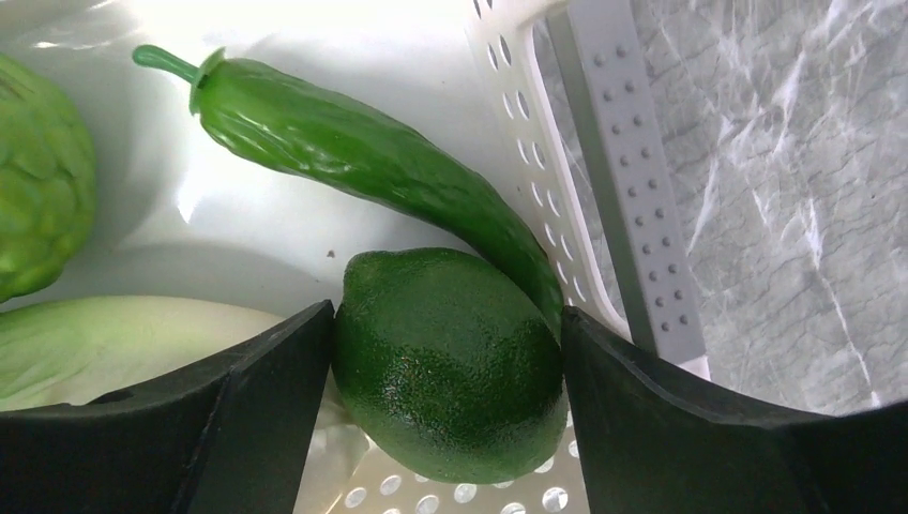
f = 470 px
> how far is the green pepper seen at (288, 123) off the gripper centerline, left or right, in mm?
left: 44 mm
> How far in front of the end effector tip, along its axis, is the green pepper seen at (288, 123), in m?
0.031 m
